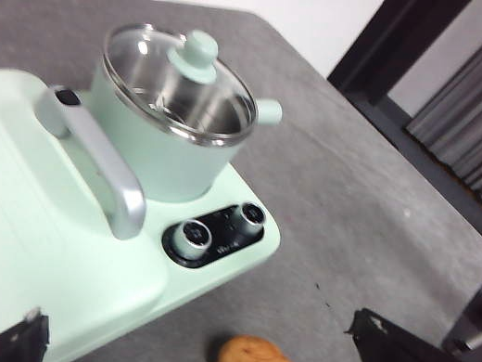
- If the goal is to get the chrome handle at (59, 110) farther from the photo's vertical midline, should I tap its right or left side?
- right
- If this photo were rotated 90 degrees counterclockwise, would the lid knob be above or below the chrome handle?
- above
